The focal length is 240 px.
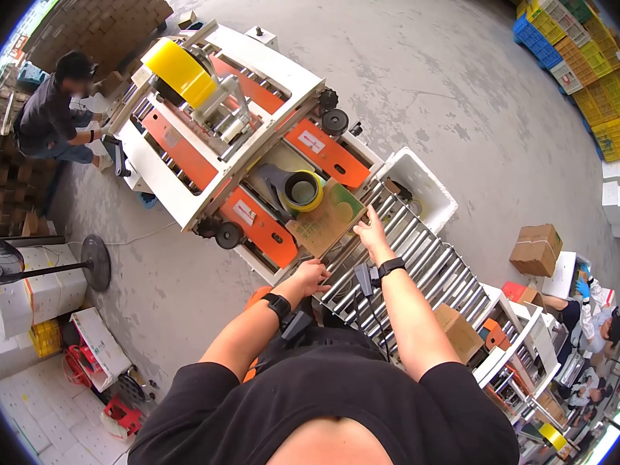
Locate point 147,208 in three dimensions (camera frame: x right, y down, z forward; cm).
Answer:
(-111.3, -15.7, 134.2)

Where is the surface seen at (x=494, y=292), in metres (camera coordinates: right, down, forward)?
(0.694, 0.229, 0.680)

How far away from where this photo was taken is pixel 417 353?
291 mm

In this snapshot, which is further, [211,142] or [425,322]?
[211,142]

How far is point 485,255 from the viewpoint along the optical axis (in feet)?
3.888

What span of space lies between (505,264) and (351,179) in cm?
129.2

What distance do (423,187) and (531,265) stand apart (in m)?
0.849

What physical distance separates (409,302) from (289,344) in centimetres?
22.8

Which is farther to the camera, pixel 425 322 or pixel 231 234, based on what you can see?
pixel 231 234

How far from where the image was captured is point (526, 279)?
109.1cm

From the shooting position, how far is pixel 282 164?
611 mm

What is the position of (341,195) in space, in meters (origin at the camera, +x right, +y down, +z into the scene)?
(0.083, -0.096, 0.618)

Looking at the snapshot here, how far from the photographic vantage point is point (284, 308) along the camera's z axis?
1.402 ft

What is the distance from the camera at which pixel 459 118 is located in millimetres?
1183

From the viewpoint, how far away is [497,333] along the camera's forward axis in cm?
61.2

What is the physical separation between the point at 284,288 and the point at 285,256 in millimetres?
213

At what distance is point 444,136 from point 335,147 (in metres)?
0.983

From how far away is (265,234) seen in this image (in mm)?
669

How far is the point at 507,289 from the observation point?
43.25 inches

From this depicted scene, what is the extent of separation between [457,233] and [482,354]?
74.4 cm

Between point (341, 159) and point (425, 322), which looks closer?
point (425, 322)
